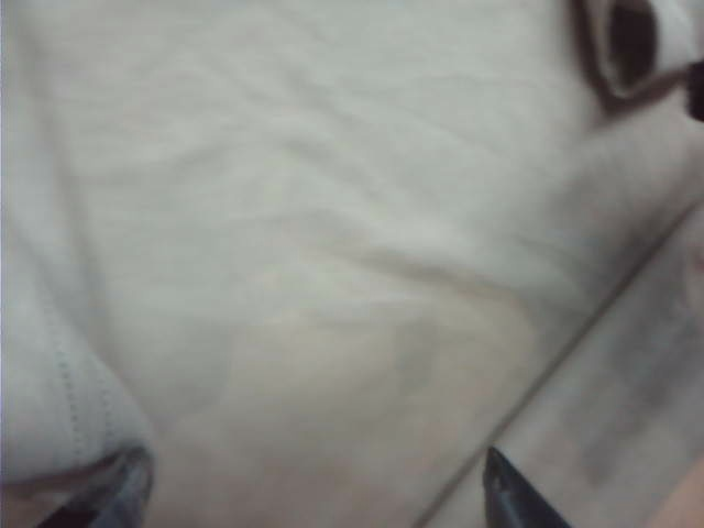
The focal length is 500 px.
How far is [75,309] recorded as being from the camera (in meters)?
0.125

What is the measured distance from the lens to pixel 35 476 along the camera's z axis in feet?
0.398

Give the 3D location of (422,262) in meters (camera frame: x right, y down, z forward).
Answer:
(0.021, -0.001, 0.173)

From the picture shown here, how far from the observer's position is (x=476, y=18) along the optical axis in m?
0.176

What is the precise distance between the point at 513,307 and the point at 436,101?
0.083m

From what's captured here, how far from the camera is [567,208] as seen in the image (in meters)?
0.203

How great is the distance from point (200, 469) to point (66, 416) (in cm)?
3.9

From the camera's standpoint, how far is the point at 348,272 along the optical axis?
0.159 m

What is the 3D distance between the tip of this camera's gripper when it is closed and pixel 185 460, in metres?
0.062

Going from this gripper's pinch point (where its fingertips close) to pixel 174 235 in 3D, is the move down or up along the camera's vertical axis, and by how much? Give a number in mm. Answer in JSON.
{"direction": "up", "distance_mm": 46}

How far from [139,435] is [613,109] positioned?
0.702ft

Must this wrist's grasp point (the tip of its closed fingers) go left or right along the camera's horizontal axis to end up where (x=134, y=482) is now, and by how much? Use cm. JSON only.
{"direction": "left", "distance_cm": 3.1}

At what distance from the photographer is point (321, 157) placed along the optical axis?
153 millimetres

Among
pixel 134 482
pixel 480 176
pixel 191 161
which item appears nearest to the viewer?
pixel 134 482

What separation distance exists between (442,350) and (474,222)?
4.8 cm

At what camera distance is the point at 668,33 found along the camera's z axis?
18.2cm

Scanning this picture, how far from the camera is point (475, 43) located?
0.580 ft

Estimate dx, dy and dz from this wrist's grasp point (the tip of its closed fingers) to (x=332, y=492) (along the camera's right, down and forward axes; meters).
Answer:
(0.000, 0.035, 0.067)

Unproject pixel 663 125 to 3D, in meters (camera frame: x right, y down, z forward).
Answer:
(0.138, -0.064, 0.229)

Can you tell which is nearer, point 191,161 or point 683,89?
point 191,161

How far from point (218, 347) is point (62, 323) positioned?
0.127ft

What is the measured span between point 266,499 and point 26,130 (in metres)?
0.119

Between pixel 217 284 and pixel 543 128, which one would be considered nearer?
pixel 217 284

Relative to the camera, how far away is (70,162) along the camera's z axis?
4.83 inches

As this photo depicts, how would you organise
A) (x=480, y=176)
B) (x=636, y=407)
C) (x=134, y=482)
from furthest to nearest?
(x=636, y=407) → (x=480, y=176) → (x=134, y=482)

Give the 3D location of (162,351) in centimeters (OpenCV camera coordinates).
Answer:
(-5.4, 2.3, 13.5)
